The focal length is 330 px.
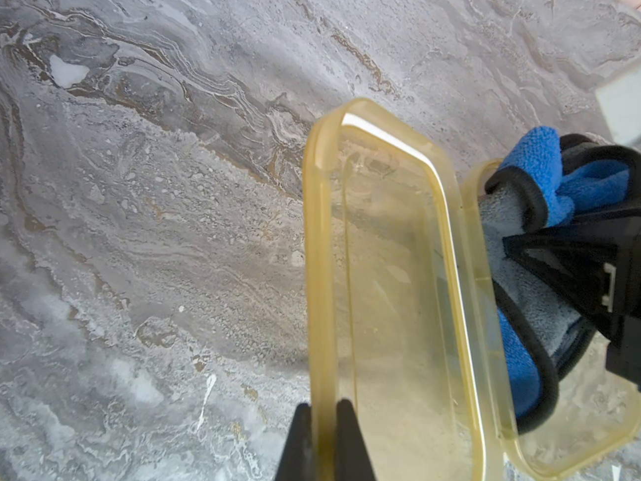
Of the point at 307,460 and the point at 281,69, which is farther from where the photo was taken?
the point at 281,69

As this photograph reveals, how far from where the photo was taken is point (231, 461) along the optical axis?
0.651ft

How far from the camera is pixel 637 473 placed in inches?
10.69

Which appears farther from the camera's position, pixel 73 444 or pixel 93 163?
pixel 93 163

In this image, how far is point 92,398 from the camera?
18.6 cm

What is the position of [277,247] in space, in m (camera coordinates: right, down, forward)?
(-0.028, 0.004, 0.225)

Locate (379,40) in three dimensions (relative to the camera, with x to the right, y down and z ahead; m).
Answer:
(0.050, -0.157, 0.274)

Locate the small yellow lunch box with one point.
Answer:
(585,434)

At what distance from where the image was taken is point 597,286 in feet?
0.55

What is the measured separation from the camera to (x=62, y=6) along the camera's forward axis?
213 mm

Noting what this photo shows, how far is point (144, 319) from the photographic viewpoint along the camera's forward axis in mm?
198

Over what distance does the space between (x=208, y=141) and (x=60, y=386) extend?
0.502 ft

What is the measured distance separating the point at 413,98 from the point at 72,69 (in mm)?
241

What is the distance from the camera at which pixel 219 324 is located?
8.19 inches

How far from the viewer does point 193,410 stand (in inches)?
7.78

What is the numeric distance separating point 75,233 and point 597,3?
548mm

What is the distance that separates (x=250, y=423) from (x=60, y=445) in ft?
0.31

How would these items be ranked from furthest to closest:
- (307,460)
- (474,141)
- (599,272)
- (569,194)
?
1. (474,141)
2. (569,194)
3. (599,272)
4. (307,460)
